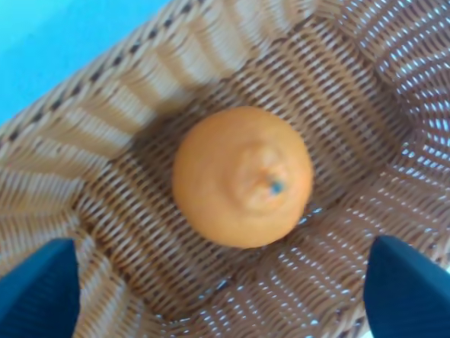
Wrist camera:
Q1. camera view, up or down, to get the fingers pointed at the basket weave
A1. up

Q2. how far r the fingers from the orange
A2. approx. 11.7 centimeters

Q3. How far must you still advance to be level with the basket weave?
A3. approx. 21.7 centimeters

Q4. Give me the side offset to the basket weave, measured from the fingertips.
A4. 8.7 centimeters right

